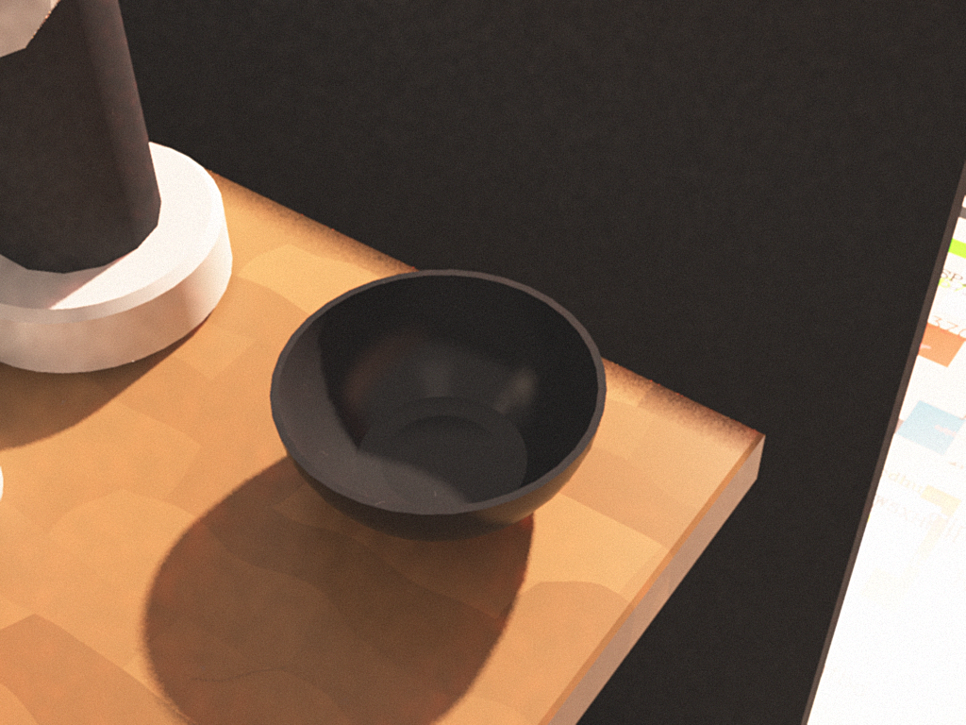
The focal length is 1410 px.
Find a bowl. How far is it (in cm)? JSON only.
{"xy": [439, 402], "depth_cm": 54.7}
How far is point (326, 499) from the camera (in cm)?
47.7
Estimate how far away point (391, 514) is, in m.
0.458
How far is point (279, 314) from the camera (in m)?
0.589
